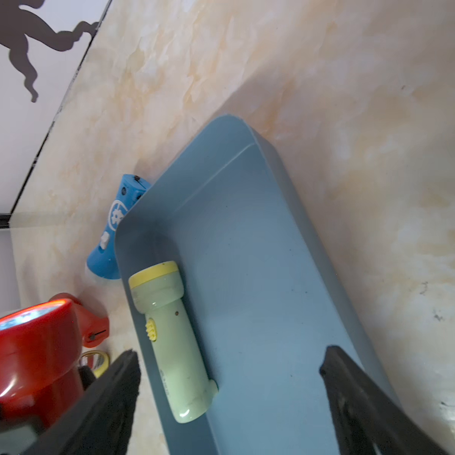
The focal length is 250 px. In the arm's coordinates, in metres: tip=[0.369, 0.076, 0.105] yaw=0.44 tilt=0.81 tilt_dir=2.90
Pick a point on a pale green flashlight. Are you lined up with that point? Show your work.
Pale green flashlight: at (171, 338)
Spot straight below the gripper: (324, 303)
Gap right in the image ≈ -0.122 m
Gap up in the image ≈ -0.046 m
Image right, in the arm's axes = (cos(yaw), sin(yaw)) = (cos(0.44), sin(0.44)) = (0.905, 0.426)
Image up, in the arm's axes = (-sin(yaw), cos(yaw)) = (-0.426, 0.905)
Move = gap right × image right + gap up × image up = -0.122 × (0.905, 0.426) + (-0.046) × (-0.426, 0.905) = (-0.091, -0.094) m
Goal = tip + move = (0.369, 0.076) + (-0.091, -0.094) = (0.278, -0.018) m
Distance to move = √((-0.091)² + (-0.094)²) = 0.131 m
Lined up (within 0.02 m)? 0.131 ≥ 0.02, so no
